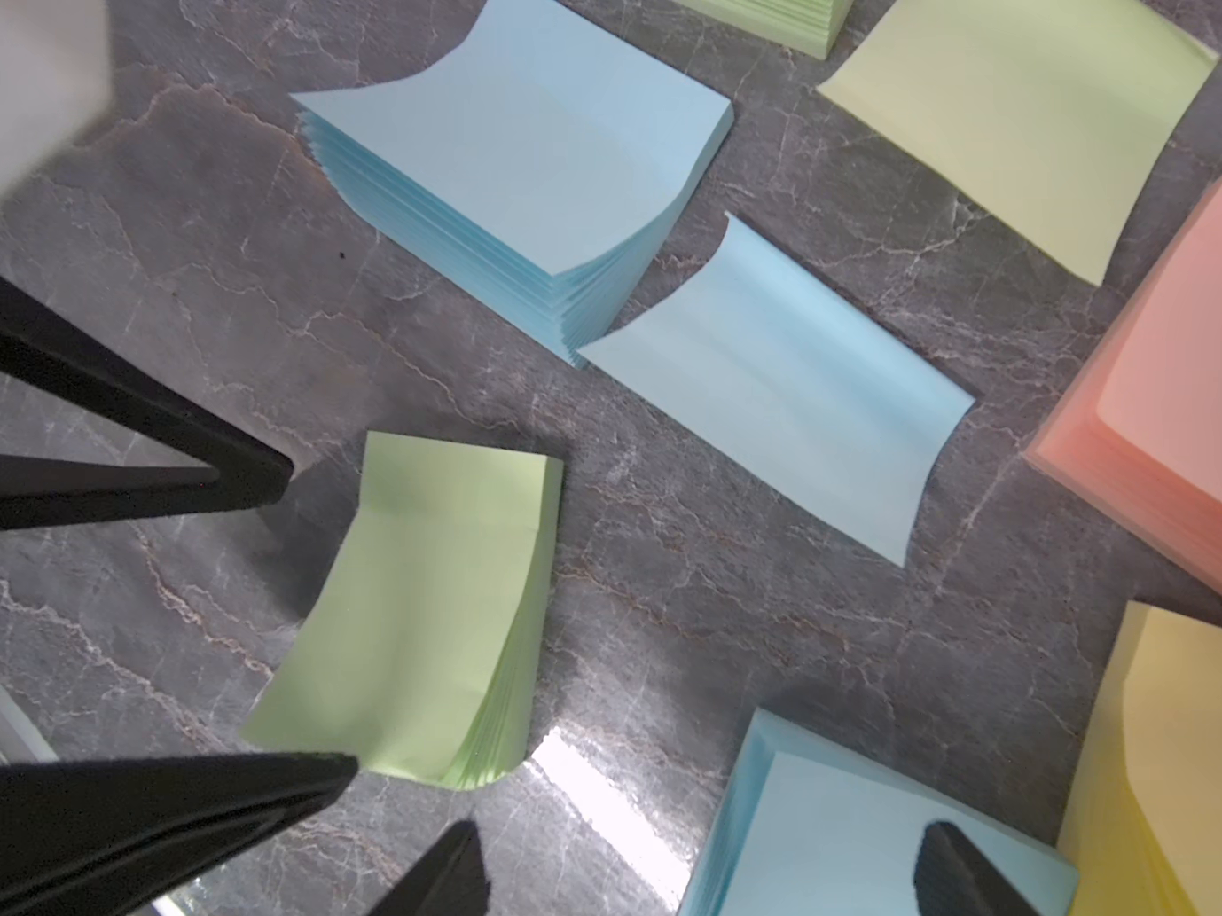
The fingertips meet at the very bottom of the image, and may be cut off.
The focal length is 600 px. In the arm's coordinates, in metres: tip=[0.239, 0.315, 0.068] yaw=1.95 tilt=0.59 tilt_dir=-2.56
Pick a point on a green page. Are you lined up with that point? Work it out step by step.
Green page: at (382, 689)
Going straight down, the gripper lands at: (723, 777)
Error right in the image ≈ -0.087 m
Error up in the image ≈ 0.015 m
Image right, in the arm's axes = (cos(yaw), sin(yaw)) = (cos(1.95), sin(1.95)) = (-0.370, 0.929)
Image up, in the arm's axes = (-sin(yaw), cos(yaw)) = (-0.929, -0.370)
Move = error right · image right + error up · image up = -0.087 · (-0.370, 0.929) + 0.015 · (-0.929, -0.370) = (0.018, -0.086) m
Goal = tip + move = (0.239, 0.315) + (0.018, -0.086) = (0.257, 0.229) m
Length of the move = √(0.018² + (-0.086)²) = 0.088 m
Lined up (within 0.02 m)? 0.088 ≥ 0.02, so no
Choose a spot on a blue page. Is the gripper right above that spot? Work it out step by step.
Blue page: at (755, 356)
Going straight down, the gripper lands at: (723, 777)
Error right in the image ≈ 0.007 m
Error up in the image ≈ 0.095 m
Image right, in the arm's axes = (cos(yaw), sin(yaw)) = (cos(1.95), sin(1.95)) = (-0.370, 0.929)
Image up, in the arm's axes = (-sin(yaw), cos(yaw)) = (-0.929, -0.370)
Move = error right · image right + error up · image up = 0.007 · (-0.370, 0.929) + 0.095 · (-0.929, -0.370) = (-0.091, -0.029) m
Goal = tip + move = (0.239, 0.315) + (-0.091, -0.029) = (0.148, 0.286) m
Length of the move = √((-0.091)² + (-0.029)²) = 0.096 m
Lined up (within 0.02 m)? 0.096 ≥ 0.02, so no
